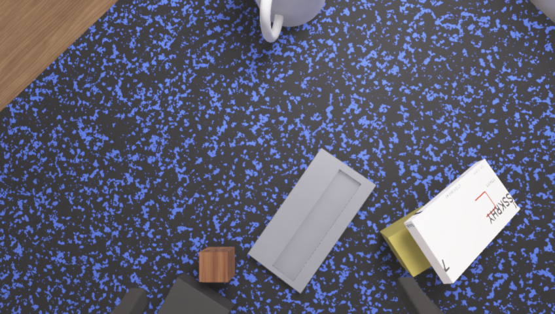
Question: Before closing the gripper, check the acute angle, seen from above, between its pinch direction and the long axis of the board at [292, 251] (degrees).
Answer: 52

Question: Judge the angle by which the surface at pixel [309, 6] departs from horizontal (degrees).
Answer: 88

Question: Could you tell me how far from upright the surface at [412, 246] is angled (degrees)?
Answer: 90

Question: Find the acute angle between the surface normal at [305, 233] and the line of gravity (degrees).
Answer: 0

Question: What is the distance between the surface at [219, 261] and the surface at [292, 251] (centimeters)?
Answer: 8

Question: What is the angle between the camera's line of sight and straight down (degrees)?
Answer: 8

